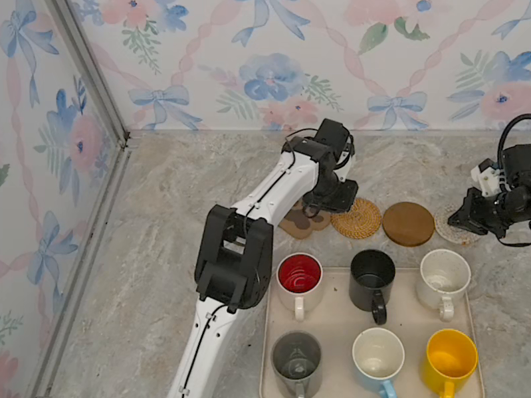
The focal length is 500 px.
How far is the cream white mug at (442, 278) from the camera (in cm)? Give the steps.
Actual span ≈ 11.6 cm
Edge pixels: (426, 305), (458, 252)
Apparent span = √((458 - 426)² + (305 - 252)²) = 62 px
Depth = focal length × actual span / apparent span = 500 × 11.6 / 62 = 93.5 cm
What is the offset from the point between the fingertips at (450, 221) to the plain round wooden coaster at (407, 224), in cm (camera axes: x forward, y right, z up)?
5.8, -7.8, -1.0
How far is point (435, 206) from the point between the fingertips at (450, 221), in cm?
9.9
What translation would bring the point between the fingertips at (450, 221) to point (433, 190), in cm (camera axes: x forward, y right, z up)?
12.6, -0.7, 6.2
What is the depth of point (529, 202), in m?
0.766
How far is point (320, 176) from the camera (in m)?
0.830
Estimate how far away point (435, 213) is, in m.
1.079
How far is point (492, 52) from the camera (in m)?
1.092
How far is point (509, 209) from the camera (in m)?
0.852
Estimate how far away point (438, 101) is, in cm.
120.3
